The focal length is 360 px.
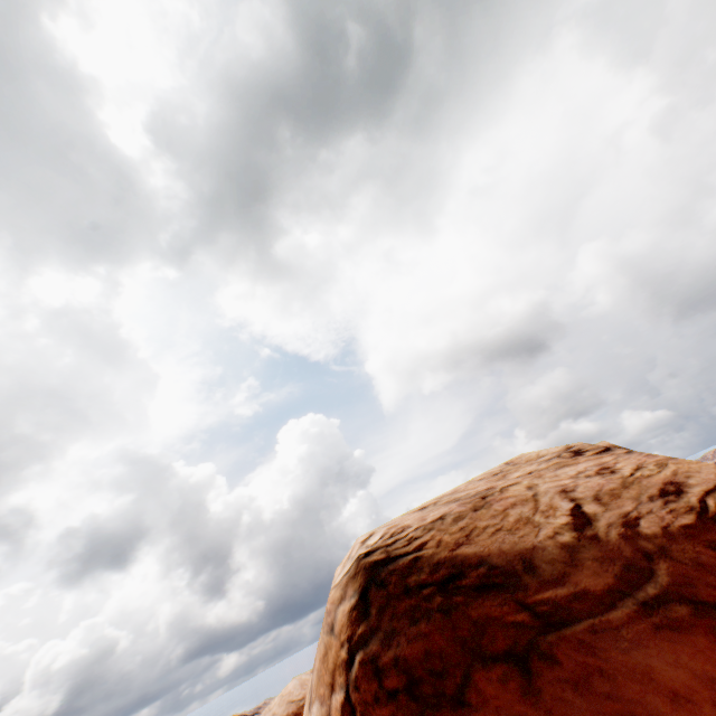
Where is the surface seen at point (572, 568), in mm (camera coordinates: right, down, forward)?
(3128, 3079, 5227)

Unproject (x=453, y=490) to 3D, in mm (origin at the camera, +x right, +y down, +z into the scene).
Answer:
(2914, 4039, 10906)

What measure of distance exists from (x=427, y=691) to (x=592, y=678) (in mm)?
1953

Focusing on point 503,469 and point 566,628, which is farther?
point 503,469

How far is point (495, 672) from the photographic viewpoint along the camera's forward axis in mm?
4434

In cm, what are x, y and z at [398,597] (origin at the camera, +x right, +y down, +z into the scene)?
(62, 366, 546)

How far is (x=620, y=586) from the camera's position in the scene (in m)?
4.87

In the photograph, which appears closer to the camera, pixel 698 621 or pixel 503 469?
pixel 698 621

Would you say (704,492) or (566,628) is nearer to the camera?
(566,628)

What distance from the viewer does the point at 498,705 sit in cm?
426

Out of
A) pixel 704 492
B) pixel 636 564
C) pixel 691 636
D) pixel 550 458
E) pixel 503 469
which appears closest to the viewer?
pixel 691 636

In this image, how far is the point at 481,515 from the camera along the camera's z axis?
23.1 feet

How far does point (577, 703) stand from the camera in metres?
4.01

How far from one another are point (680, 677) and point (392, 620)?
3.34 metres

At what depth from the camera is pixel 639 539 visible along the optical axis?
5418mm

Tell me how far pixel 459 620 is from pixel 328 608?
7.55ft

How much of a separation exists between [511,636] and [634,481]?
4268mm

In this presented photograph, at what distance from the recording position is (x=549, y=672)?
424cm

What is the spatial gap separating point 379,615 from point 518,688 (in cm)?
195

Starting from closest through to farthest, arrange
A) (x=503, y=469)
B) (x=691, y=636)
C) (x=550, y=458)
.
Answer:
(x=691, y=636), (x=550, y=458), (x=503, y=469)

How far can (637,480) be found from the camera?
6.96 meters

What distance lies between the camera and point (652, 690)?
12.6ft

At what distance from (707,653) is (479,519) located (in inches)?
128
